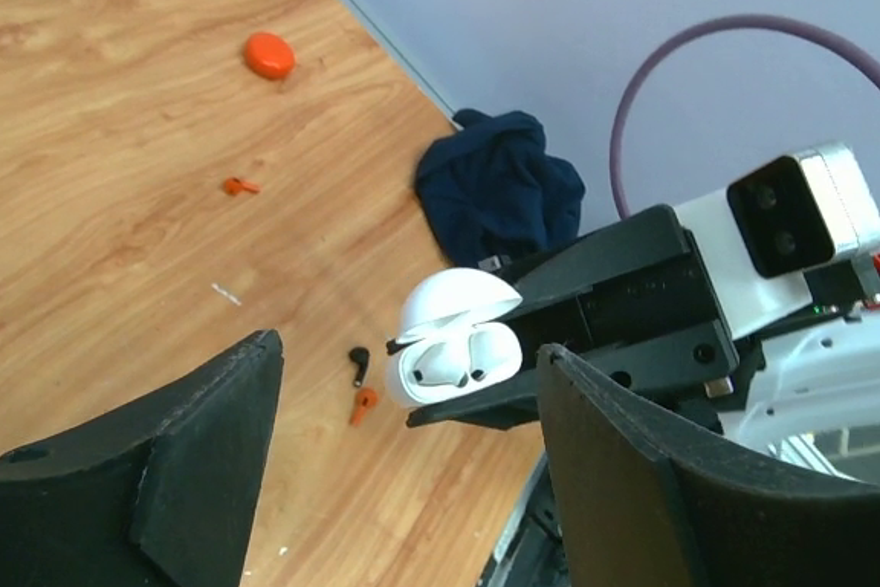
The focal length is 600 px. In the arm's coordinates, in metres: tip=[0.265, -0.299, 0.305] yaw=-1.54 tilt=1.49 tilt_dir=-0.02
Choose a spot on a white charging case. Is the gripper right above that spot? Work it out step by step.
White charging case: pixel (452, 306)
Spot straight below the gripper: (159, 533)
Offset right in the image ≈ 0.027 m
Offset up in the image ≈ 0.028 m
Image right, in the arm's axes = (cos(yaw), sin(yaw)) = (cos(-1.54), sin(-1.54)) = (0.031, -1.000)
Image up, in the arm's axes = (-sin(yaw), cos(yaw)) = (1.000, 0.031)
Move = offset right * image right + offset up * image up = 0.027 * (0.031, -1.000) + 0.028 * (1.000, 0.031) = (0.029, -0.026) m
New position = tip + move = (0.265, -0.299) + (0.029, -0.026) = (0.294, -0.325) m
Length of the move = sqrt(0.029^2 + (-0.026)^2) = 0.039 m
Lined up (within 0.02 m)? 0.039 >= 0.02, so no
